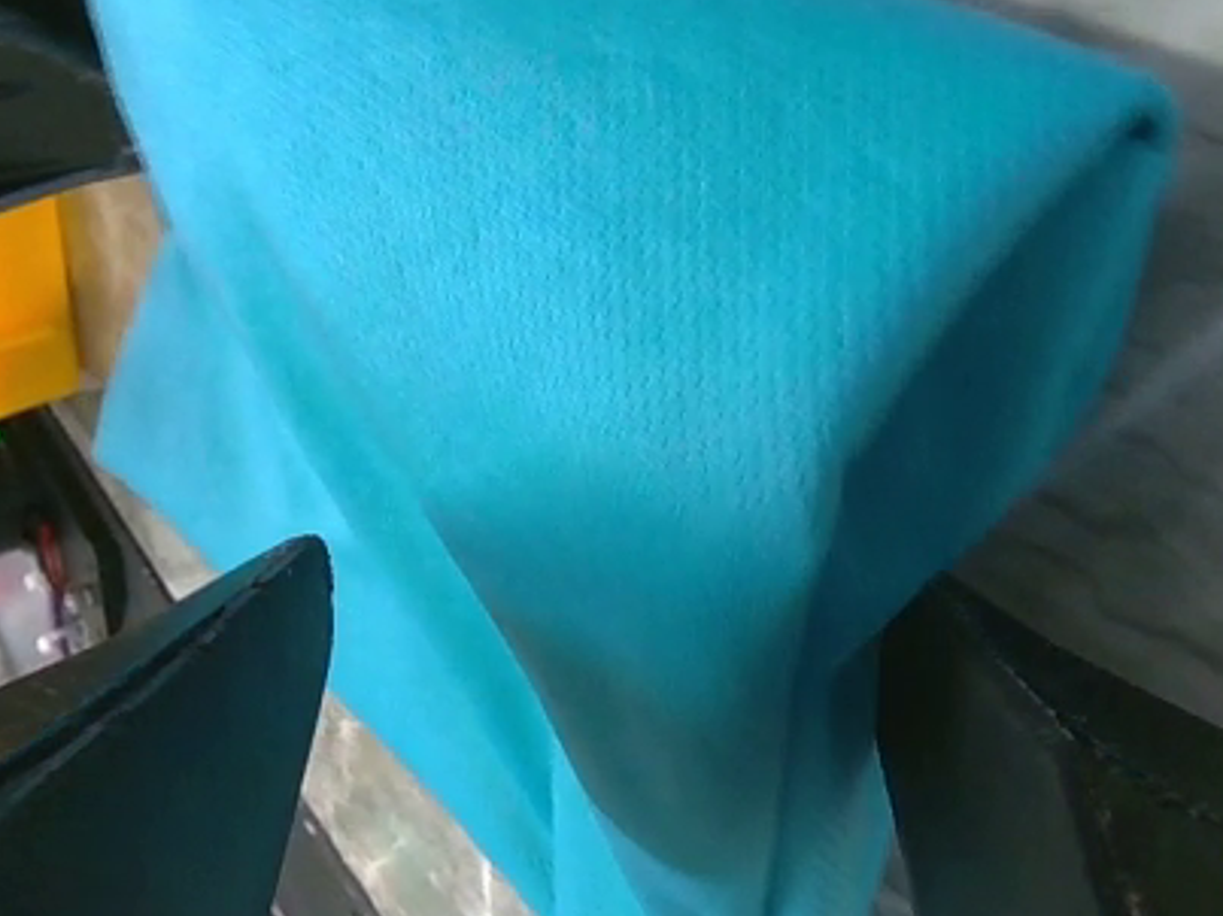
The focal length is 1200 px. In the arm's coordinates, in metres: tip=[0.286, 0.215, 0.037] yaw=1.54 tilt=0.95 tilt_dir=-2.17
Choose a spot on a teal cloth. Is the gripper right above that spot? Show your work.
Teal cloth: at (644, 271)
Going straight down, the gripper lands at: (759, 497)
Error right in the picture ~ 0.029 m (measured parallel to the ground, though from here the point appears left of the landing spot)
Error up in the picture ~ 0.048 m
Picture right, in the arm's axes = (cos(yaw), sin(yaw)) = (cos(1.54), sin(1.54)) = (0.031, 1.000)
Picture up, in the arm's axes = (-sin(yaw), cos(yaw)) = (-1.000, 0.031)
Move = error right * picture right + error up * picture up = 0.029 * (0.031, 1.000) + 0.048 * (-1.000, 0.031) = (-0.047, 0.030) m
New position = tip + move = (0.286, 0.215) + (-0.047, 0.030) = (0.239, 0.245) m
Length of the move = sqrt((-0.047)**2 + 0.030**2) = 0.056 m
Lined up (within 0.02 m)? 0.056 >= 0.02, so no
